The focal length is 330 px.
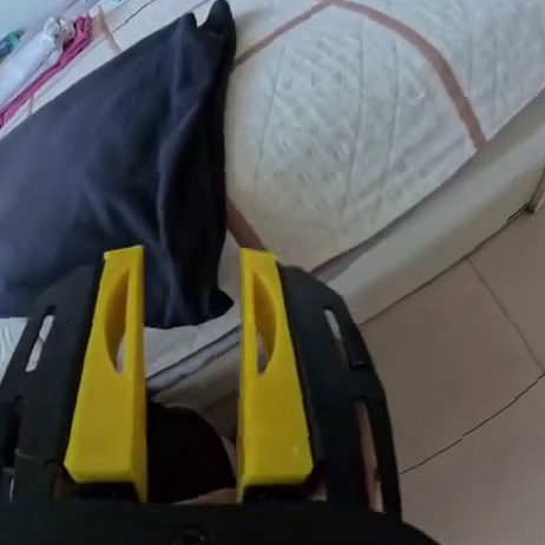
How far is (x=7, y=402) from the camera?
0.057 m

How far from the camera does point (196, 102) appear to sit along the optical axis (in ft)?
0.678

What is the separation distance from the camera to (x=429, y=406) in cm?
58.5

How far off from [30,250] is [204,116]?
0.181 metres

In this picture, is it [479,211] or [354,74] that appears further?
[479,211]

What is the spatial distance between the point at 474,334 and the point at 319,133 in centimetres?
60.2

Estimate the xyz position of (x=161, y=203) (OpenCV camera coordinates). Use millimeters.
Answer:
(-65, -42, 187)

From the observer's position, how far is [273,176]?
0.204 meters

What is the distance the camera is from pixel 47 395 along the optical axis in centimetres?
6.0

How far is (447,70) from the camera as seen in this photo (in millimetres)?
192

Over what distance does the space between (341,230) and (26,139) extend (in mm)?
377

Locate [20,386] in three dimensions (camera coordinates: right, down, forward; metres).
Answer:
(-0.059, 0.027, 0.060)

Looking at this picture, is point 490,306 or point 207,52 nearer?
point 207,52

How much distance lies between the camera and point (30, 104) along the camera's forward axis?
43.3 cm

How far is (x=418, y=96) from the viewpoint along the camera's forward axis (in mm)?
196

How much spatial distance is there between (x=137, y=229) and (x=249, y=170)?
3.21 inches

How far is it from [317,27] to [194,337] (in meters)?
0.258

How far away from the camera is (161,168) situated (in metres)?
0.199

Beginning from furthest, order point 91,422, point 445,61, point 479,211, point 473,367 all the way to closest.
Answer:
point 473,367, point 479,211, point 445,61, point 91,422

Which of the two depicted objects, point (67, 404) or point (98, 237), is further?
point (98, 237)

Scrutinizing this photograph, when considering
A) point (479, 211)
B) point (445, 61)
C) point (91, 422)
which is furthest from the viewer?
point (479, 211)

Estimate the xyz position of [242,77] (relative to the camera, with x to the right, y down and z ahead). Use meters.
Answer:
(-0.017, -0.146, 0.226)

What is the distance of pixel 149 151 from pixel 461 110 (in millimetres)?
223
